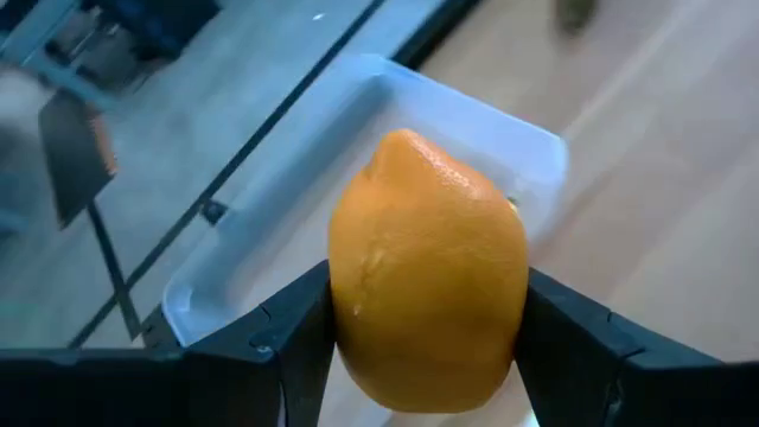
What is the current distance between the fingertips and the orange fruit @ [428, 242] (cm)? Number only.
3.2
